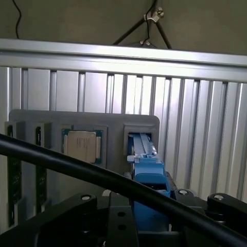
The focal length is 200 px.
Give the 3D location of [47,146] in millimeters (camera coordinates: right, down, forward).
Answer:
(-100, 30, 270)

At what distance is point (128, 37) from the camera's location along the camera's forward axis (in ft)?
3.153

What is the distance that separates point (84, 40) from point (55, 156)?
1.107 meters

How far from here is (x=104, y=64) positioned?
278 mm

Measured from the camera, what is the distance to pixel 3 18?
1075 mm

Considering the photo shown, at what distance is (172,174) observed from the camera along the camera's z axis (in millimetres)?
289

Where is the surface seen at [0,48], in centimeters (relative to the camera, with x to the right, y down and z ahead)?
(-16.4, -10.0, 27.4)

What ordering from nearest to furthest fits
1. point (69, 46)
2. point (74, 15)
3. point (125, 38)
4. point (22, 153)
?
point (22, 153) < point (69, 46) < point (125, 38) < point (74, 15)

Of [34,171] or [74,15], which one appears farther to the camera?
[74,15]

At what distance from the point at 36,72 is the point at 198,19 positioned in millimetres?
1098

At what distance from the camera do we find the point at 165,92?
11.07 inches

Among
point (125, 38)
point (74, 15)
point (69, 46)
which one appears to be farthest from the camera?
point (74, 15)

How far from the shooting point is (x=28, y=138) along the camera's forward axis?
275 millimetres

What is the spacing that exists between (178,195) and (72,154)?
0.598ft

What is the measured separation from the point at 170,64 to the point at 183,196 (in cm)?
21.0

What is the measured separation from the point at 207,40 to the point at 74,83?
3.466 ft

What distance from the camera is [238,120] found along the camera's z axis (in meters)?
0.283

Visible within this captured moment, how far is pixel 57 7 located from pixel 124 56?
1.006 m

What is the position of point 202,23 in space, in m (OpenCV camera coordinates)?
(0.438, -0.552, 1.098)

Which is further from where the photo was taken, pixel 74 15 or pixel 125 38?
pixel 74 15

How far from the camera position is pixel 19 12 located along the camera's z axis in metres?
1.073

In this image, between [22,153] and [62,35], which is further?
[62,35]

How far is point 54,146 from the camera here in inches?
10.86
